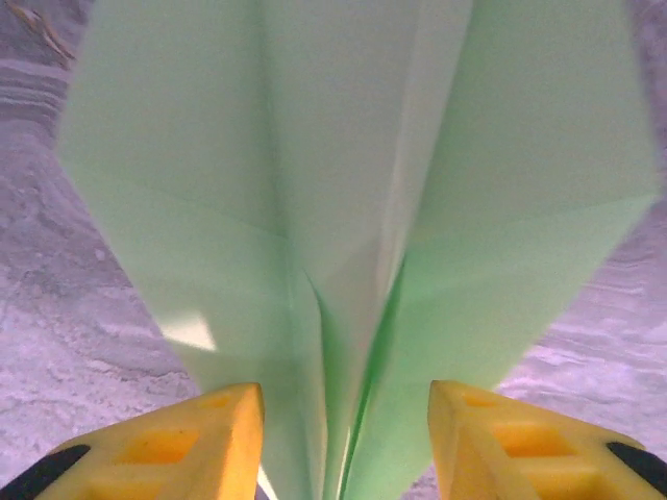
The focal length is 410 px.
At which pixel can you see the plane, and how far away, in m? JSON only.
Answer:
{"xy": [353, 188], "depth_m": 0.102}

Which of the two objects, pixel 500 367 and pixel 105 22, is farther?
pixel 500 367

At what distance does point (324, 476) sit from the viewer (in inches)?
4.38

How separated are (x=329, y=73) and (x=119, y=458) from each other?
0.09m

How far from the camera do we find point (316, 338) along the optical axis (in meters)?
0.11

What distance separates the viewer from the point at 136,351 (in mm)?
108

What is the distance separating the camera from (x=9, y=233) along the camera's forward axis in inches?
3.97

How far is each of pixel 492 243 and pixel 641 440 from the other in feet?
0.26

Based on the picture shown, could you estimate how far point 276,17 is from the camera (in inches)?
3.73

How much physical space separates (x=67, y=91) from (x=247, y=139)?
4.4 centimetres

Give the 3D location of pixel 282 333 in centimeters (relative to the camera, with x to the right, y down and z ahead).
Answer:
(-1.5, 2.2, 10.7)

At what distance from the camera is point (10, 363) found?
107mm

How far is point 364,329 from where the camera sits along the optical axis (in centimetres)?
10.6

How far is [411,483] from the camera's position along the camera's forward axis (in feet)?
0.38

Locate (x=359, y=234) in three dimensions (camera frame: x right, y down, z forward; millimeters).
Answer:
(5, -4, 103)
